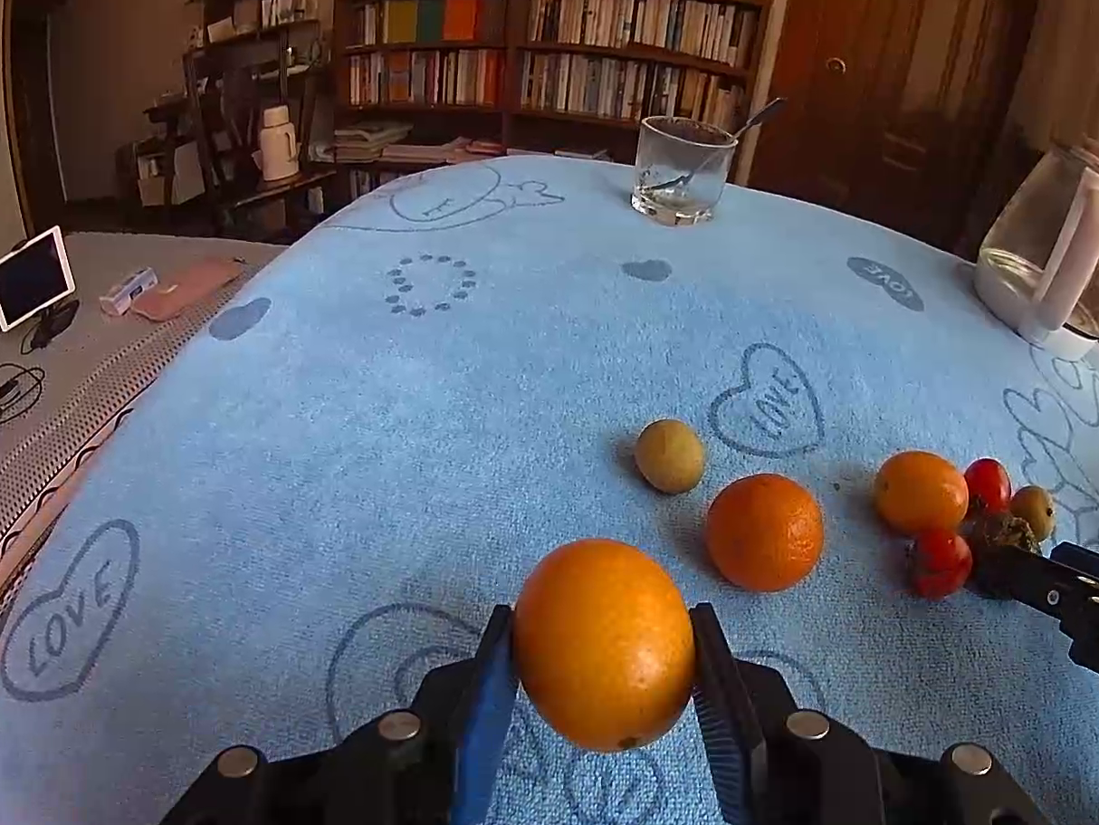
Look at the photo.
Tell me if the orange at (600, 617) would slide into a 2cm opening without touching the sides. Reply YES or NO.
NO.
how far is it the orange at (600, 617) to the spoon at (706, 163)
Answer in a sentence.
Taking depth into account, the orange at (600, 617) and the spoon at (706, 163) are 38.8cm apart.
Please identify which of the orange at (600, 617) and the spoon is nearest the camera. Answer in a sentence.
Comparing the orange at (600, 617) with the spoon, the nearer to the camera is the orange.
